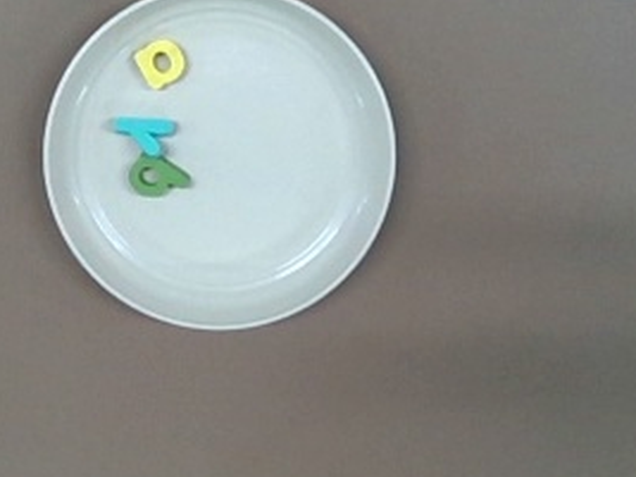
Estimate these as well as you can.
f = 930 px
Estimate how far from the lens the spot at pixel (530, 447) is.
approx. 60.3 cm
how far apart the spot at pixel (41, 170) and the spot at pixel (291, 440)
approx. 23.0 cm
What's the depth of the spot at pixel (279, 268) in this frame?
approx. 55.3 cm
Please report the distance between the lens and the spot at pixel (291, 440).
approx. 58.9 cm
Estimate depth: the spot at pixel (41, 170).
approx. 53.2 cm
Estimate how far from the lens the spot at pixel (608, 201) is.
approx. 56.7 cm
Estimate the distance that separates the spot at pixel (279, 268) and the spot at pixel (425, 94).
approx. 13.2 cm
